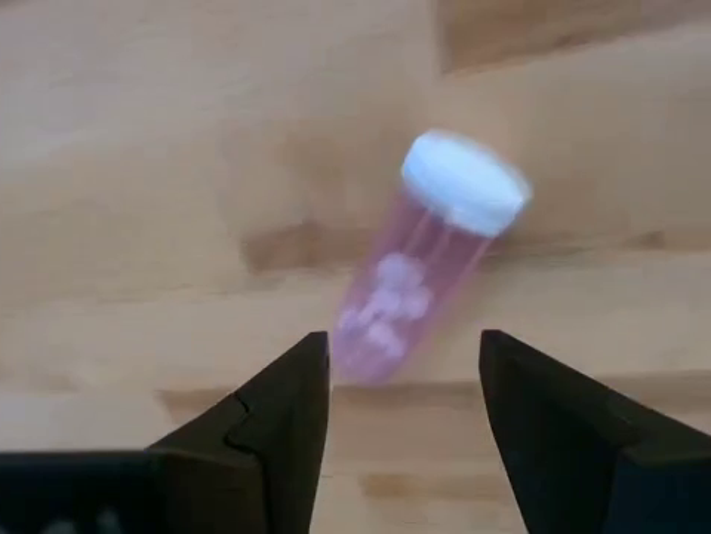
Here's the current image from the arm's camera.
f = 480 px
1. How far is the pink bottle seen at (430, 255) in front of your fingers, counting only the gripper's forward direction in cm? No need to be exact.
About 2 centimeters along the axis.
2. How should the TCP move vertically in its camera image, up or down, to point straight at the pink bottle seen at (430, 255)?
Up from the camera's view.
